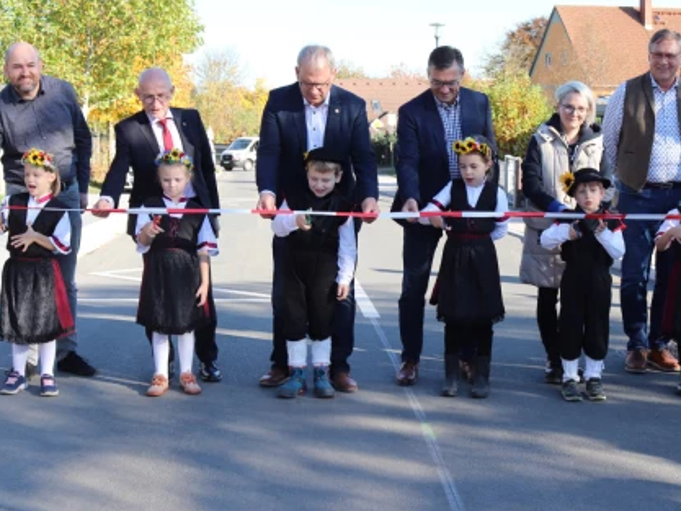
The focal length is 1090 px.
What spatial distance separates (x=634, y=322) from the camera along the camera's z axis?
25.2ft

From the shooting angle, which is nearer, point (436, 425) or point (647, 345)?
point (436, 425)

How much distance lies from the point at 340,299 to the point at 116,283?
21.2 ft

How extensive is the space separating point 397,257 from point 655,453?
1043 centimetres

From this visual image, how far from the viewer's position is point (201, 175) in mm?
7374

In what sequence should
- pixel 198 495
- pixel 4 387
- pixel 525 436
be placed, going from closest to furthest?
pixel 198 495, pixel 525 436, pixel 4 387

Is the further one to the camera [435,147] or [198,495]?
[435,147]

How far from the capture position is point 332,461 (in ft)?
18.1

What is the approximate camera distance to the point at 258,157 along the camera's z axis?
279 inches

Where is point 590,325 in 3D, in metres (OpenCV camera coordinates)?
(1.55, 0.44, 6.75)

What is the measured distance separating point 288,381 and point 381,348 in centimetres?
170

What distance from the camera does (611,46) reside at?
59.8m

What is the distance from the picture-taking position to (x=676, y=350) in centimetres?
813

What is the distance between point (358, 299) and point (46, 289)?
4.64 meters

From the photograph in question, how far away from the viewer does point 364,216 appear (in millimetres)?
6803

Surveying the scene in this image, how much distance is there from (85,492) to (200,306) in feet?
6.77

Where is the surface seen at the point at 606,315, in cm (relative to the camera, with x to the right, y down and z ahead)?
(164, 37, 673)

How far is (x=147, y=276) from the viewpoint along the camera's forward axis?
699 cm

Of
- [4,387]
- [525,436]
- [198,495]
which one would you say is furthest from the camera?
[4,387]

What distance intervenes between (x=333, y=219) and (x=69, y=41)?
27.9m

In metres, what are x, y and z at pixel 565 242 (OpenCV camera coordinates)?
(1.43, -0.08, 6.90)

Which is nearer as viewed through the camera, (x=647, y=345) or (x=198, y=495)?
(x=198, y=495)

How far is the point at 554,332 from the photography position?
281 inches
